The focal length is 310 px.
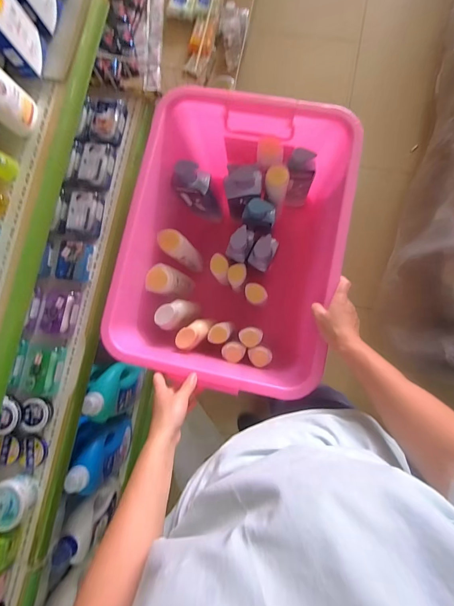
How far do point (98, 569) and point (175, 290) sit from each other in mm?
485

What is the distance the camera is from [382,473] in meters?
0.25

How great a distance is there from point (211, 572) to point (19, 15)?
77.7 centimetres

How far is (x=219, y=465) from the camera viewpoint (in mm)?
428

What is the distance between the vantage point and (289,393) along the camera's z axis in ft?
1.77

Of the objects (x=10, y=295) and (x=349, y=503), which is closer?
(x=349, y=503)

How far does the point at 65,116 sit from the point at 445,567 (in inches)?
28.72

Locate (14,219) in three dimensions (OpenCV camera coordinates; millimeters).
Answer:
(-369, -147, 542)

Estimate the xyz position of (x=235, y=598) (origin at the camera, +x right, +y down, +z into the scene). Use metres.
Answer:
(0.006, 0.190, 0.215)

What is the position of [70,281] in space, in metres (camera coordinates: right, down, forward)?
(-0.398, -0.058, 0.802)

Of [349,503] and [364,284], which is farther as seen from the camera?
[364,284]

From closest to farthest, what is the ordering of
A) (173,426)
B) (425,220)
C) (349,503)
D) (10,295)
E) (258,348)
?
(349,503)
(173,426)
(10,295)
(258,348)
(425,220)

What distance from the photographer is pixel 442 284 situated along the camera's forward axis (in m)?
1.03

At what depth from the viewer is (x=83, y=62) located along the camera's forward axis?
1.856 feet

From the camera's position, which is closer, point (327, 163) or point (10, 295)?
point (10, 295)

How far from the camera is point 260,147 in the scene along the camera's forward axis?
66.2 centimetres

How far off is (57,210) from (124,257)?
14.02 inches

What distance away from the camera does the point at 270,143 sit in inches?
25.38

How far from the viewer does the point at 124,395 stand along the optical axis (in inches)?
41.36

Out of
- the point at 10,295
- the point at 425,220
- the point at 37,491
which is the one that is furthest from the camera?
the point at 425,220

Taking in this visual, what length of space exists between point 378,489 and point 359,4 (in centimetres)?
200.6

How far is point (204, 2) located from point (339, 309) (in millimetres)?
925

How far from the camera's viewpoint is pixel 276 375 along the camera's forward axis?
63.1cm
